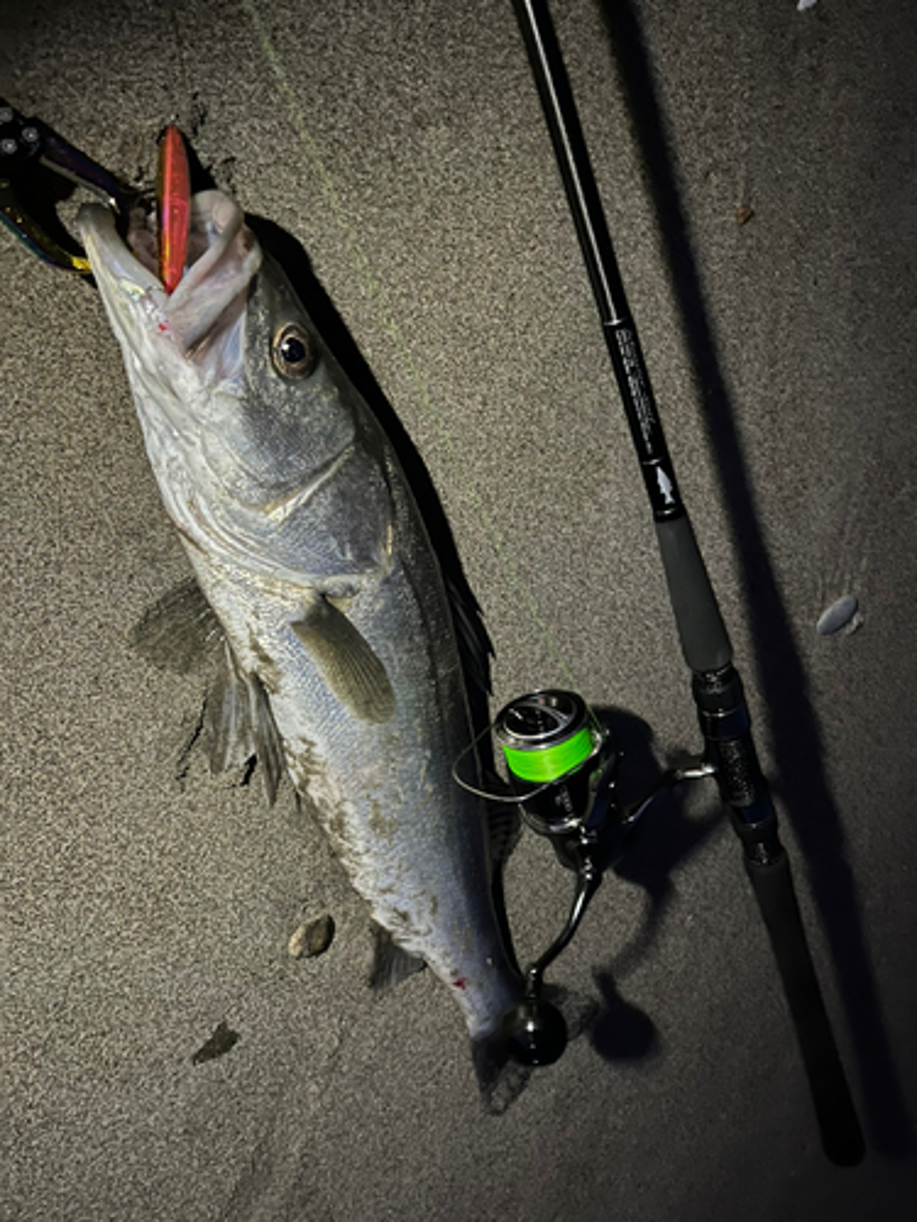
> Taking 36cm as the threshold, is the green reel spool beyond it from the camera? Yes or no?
Yes.
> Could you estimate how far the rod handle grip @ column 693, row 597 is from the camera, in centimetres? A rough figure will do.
48cm, roughly.
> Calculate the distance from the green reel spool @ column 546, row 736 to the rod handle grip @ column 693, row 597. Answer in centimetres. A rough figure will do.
That's roughly 8cm.
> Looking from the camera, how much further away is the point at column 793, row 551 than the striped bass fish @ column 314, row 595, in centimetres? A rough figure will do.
Depth difference is 19cm.
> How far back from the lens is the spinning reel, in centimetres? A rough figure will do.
51cm.
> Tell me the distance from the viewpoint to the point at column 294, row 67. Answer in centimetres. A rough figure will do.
Depth: 48cm.
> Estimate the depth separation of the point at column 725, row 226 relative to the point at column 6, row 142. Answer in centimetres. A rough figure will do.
Depth difference is 17cm.
